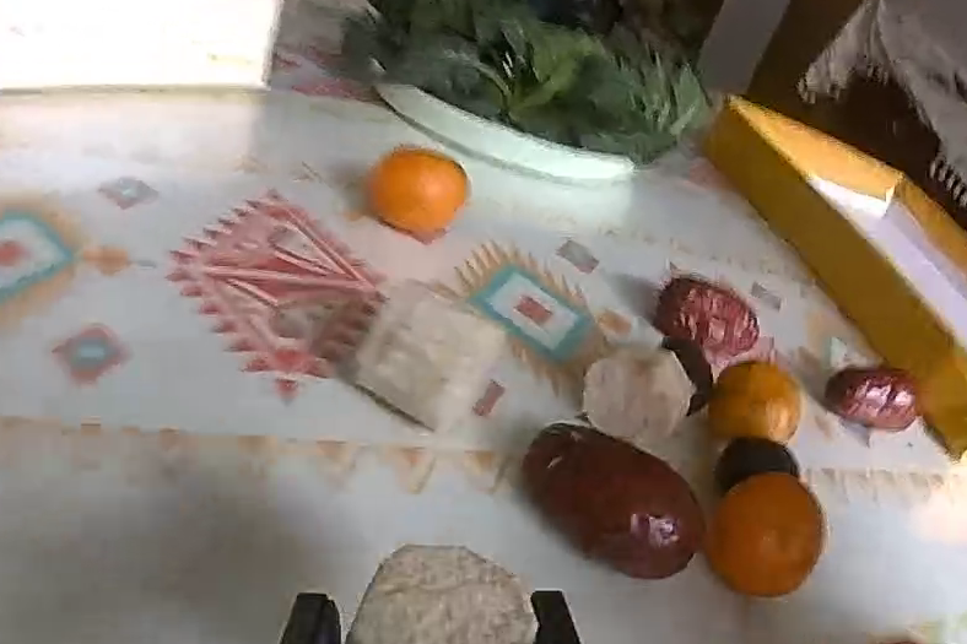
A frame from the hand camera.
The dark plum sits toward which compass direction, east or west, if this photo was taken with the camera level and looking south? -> West
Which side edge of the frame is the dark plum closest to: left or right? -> Right
